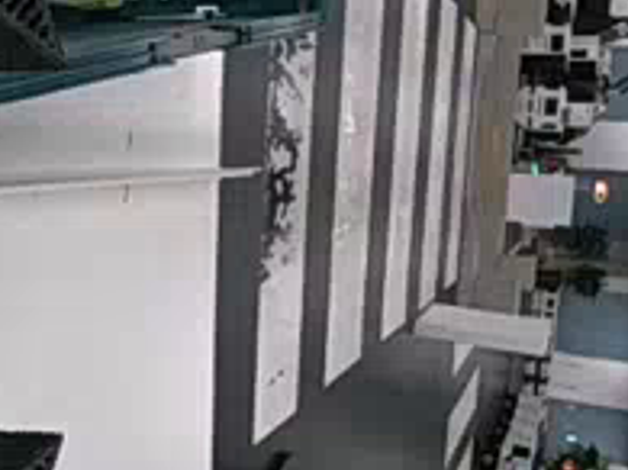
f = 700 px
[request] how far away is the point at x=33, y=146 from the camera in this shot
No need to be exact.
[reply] 46 centimetres
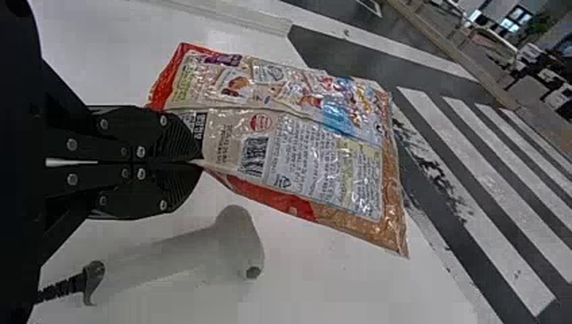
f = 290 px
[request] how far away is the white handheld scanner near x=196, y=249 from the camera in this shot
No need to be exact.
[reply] 32 centimetres
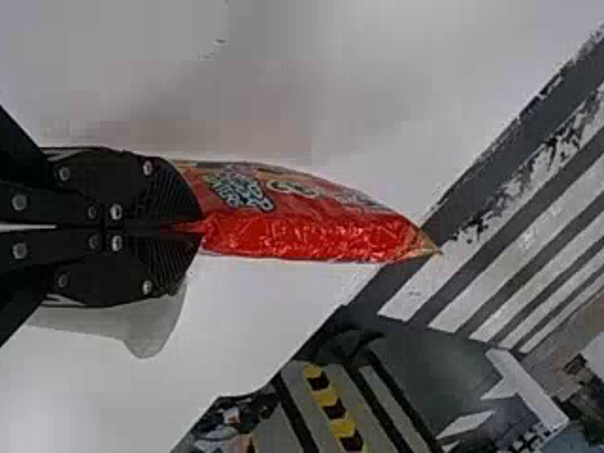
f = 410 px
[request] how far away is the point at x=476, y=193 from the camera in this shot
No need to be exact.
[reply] 211 centimetres
